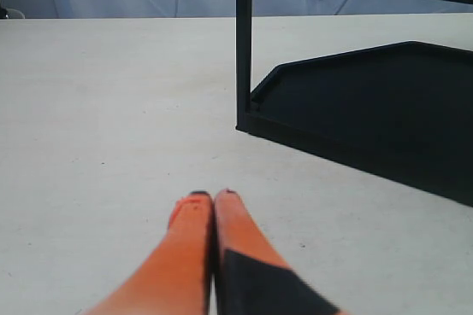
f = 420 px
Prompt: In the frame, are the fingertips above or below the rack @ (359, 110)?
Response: Below.

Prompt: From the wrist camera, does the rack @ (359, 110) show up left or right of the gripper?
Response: Right.

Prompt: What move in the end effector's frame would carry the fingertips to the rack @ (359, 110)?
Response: Right by 15.4 cm / down by 8.3 cm / forward by 30.8 cm.

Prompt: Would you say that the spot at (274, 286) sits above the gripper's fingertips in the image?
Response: No.

